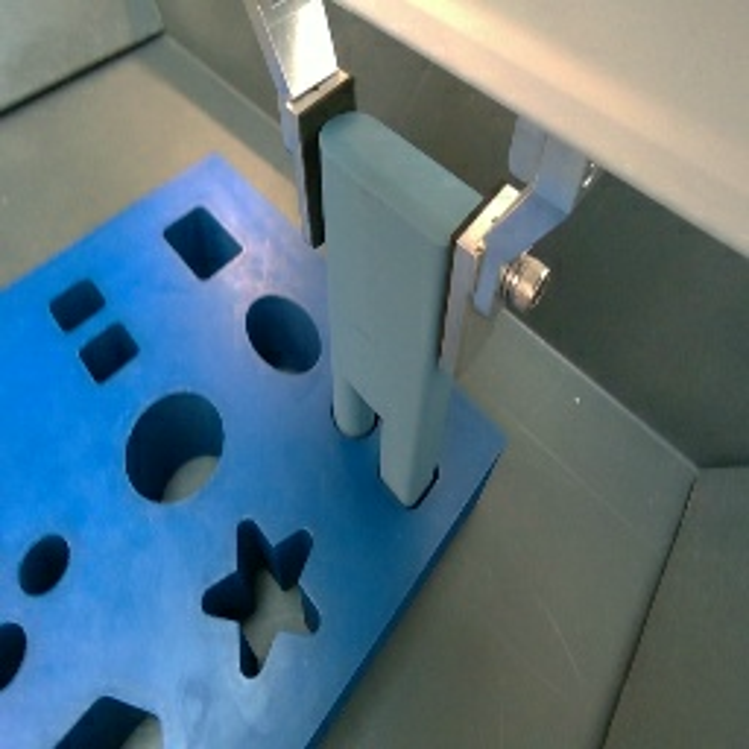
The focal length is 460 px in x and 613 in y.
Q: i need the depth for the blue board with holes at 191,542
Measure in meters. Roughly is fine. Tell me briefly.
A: About 0.19 m.
